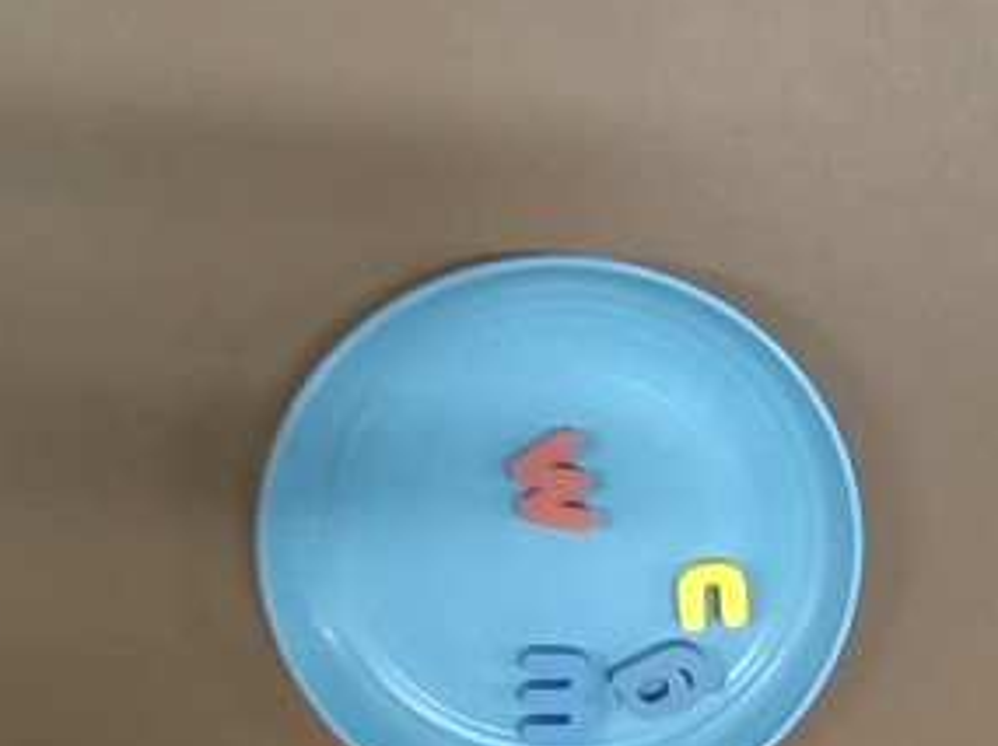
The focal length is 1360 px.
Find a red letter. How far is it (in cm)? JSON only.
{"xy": [555, 481], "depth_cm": 45.3}
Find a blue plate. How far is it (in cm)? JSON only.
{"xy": [376, 607], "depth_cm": 46.7}
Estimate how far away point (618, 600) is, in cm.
47.3
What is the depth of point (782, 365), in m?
0.44
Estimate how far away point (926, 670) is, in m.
0.49
